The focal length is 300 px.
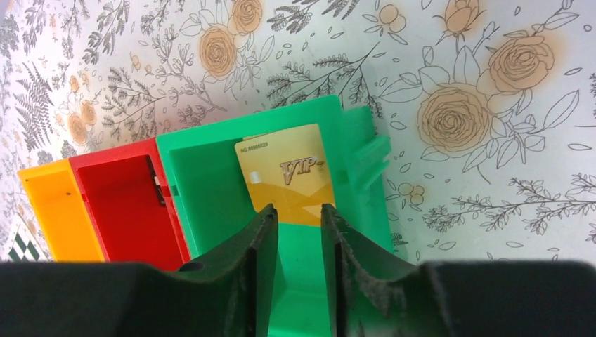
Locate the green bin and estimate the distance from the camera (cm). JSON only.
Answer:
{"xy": [204, 175], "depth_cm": 19.9}

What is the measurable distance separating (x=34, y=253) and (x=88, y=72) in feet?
1.516

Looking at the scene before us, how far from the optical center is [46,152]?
1.452 ft

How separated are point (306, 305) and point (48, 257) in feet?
1.867

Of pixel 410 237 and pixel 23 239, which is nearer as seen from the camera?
pixel 410 237

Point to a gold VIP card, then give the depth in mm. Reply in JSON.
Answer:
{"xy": [287, 172], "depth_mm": 205}

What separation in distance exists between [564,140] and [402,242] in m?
0.108

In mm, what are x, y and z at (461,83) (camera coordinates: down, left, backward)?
(-49, -89, -167)

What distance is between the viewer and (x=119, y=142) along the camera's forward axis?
13.56 inches

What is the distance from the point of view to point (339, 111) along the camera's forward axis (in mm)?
125

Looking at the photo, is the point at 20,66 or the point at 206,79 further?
the point at 20,66

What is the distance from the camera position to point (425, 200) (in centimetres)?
19.4

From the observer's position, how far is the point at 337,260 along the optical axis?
3.40 inches

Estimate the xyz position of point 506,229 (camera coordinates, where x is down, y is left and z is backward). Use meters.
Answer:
(0.034, -0.120, -0.176)

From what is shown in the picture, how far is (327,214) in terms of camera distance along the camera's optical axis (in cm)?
12.4

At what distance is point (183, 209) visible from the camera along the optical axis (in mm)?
188

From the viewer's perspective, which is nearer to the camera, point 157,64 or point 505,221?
point 505,221

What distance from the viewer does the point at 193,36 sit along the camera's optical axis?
251 mm
